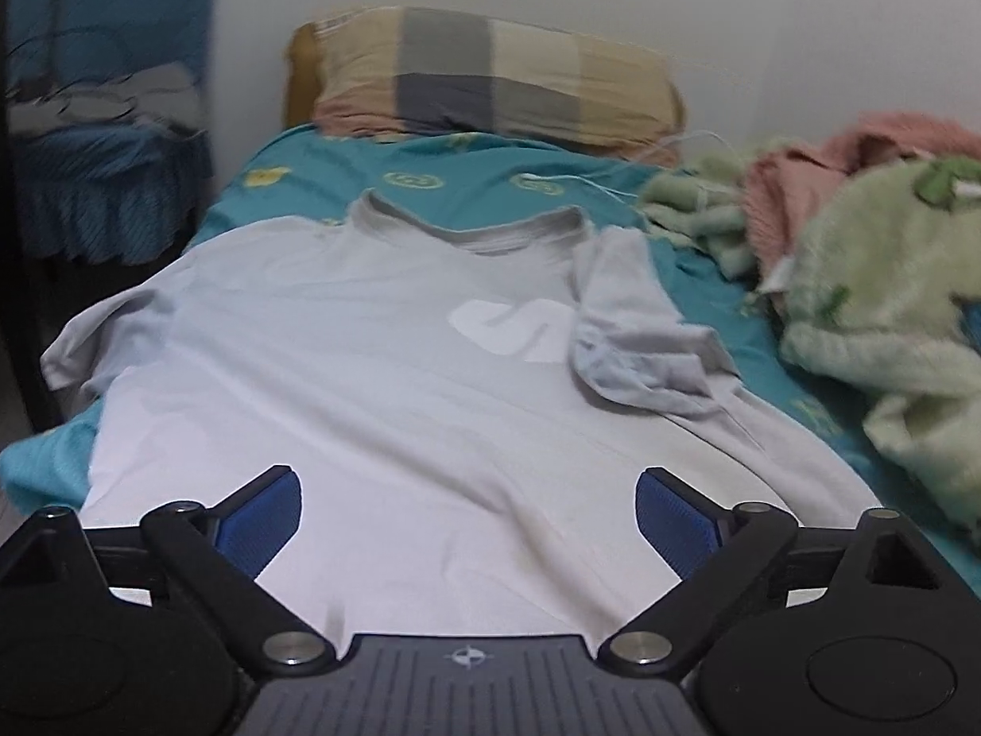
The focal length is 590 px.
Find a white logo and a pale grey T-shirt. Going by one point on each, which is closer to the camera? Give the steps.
White logo: pixel (504, 328), depth ≈ 41.2 cm
Pale grey T-shirt: pixel (337, 384), depth ≈ 32.7 cm
Comparison: 32.7 < 41.2
Answer: pale grey T-shirt
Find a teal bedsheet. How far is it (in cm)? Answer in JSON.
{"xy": [464, 177], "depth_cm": 78.3}
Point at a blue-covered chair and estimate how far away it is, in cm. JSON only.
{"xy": [122, 42], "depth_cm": 98.0}
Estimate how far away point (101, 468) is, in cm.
24.5
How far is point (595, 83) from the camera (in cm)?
103.0
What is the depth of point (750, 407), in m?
0.36
